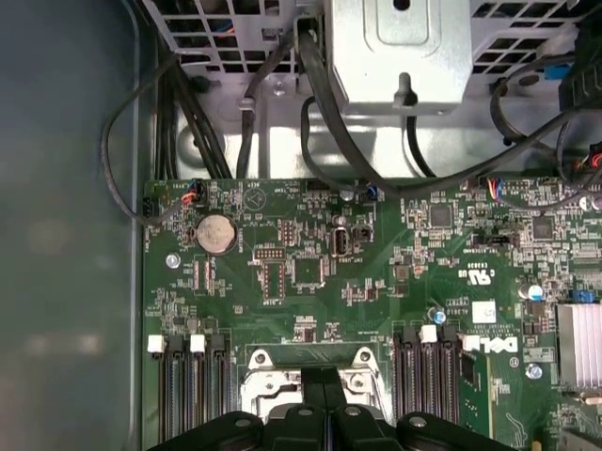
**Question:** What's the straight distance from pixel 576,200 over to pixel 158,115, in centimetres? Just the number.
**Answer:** 25

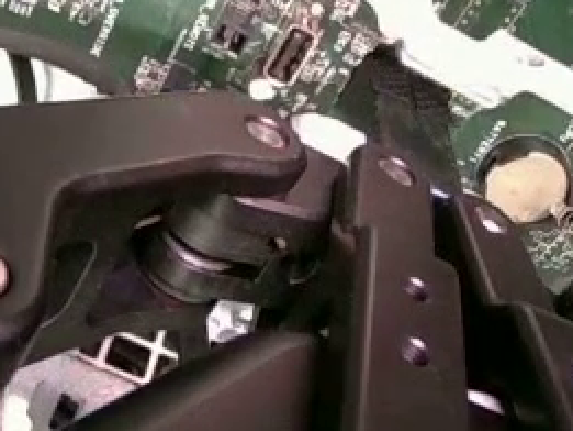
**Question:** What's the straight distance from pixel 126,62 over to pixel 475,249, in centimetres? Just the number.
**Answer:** 11

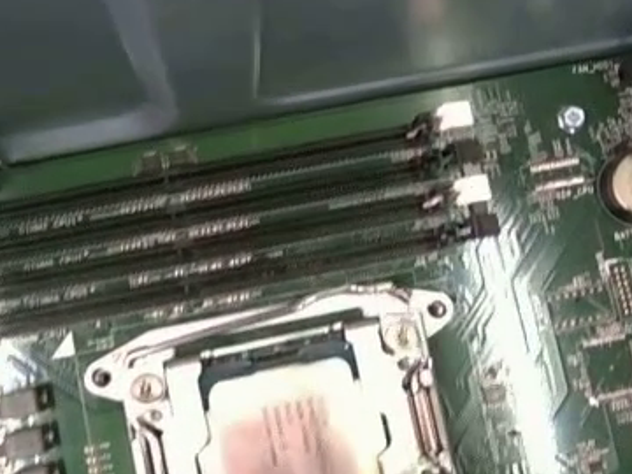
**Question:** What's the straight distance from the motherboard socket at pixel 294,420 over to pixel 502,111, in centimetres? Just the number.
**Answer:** 11

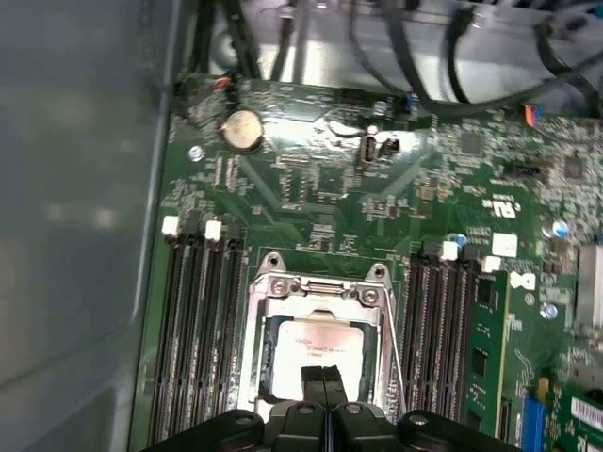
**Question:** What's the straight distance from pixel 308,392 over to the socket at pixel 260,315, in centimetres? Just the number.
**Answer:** 7

